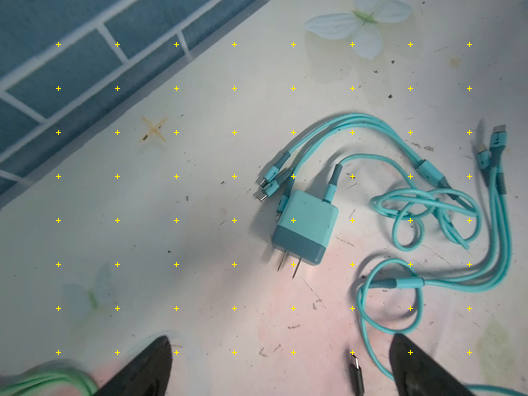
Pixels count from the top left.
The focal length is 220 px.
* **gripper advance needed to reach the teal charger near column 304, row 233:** 8cm.
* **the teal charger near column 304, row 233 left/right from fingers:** 2cm to the right.
